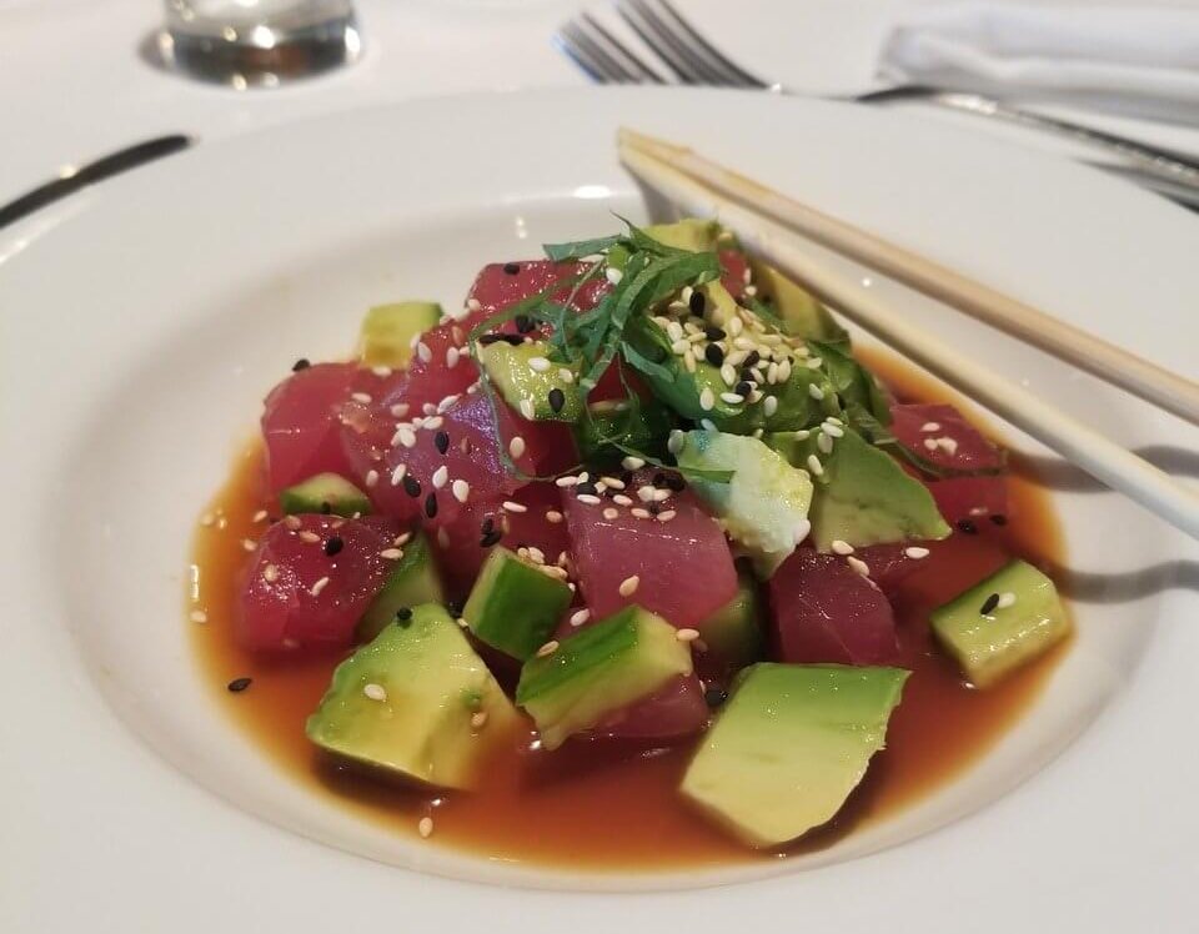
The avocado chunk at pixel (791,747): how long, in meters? My estimate is 0.033 m.
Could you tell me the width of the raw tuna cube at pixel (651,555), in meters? I'd say 0.026 m.
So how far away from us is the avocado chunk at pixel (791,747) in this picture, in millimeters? It's 229 mm away.
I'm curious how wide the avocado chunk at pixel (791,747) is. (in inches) 0.9 in wide.
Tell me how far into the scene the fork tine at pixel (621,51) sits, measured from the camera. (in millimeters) 393 mm from the camera.
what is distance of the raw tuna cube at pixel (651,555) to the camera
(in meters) Estimated at 0.240 m.
